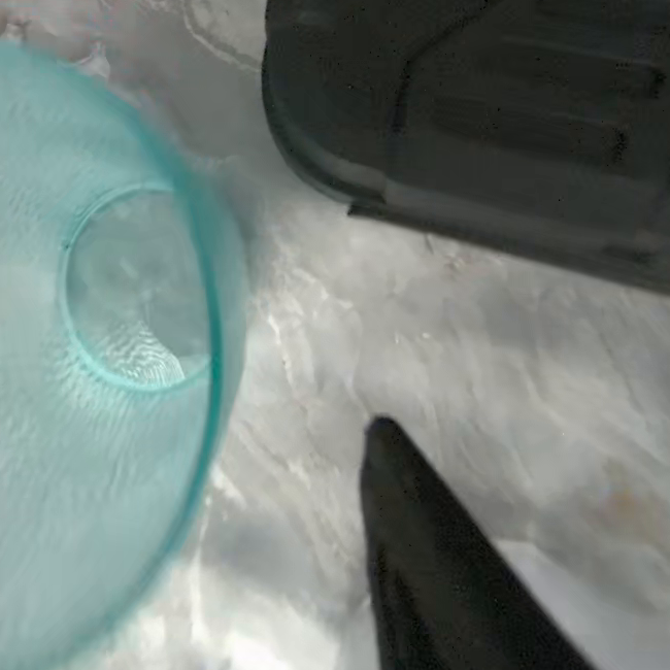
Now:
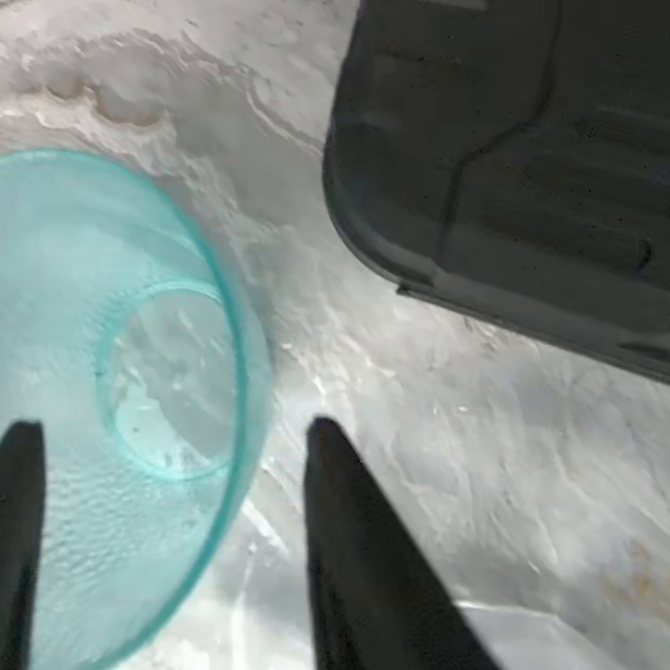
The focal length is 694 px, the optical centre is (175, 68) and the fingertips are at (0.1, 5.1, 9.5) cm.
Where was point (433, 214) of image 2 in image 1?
[381, 121]
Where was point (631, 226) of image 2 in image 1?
[602, 115]
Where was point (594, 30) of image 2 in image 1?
out of view
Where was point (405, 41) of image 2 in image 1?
out of view
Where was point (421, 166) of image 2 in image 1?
[364, 69]
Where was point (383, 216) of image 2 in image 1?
[328, 129]
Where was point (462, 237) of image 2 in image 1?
[414, 144]
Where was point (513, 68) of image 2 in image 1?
out of view
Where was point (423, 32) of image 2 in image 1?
out of view
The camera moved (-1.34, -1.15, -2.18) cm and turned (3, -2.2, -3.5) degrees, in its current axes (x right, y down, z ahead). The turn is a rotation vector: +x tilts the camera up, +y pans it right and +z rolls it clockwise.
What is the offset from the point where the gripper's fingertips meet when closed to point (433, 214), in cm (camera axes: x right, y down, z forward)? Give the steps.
Same point in image 1: (381, 121)
Lens distortion: small, but non-square pixels can throw off triangulation
Depth ≈ 15.8 cm
Right of the camera ≈ 5.9 cm
Down from the camera ≈ 3.1 cm
Offset = (right, down, depth) - fingertips = (5.9, 3.1, 15.8) - (0.1, 5.1, 9.5) = (5.8, -2.0, 6.3) cm
Between the fingers? no
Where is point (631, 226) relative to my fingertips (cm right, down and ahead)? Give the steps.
Same point in image 1: (602, 115)
Lens distortion: small, but non-square pixels can throw off triangulation
Depth ≈ 14.7 cm
Right of the camera ≈ 9.7 cm
Down from the camera ≈ 3.1 cm
Offset = (right, down, depth) - fingertips = (9.7, 3.1, 14.7) - (0.1, 5.1, 9.5) = (9.6, -2.0, 5.2) cm
Between the fingers? no
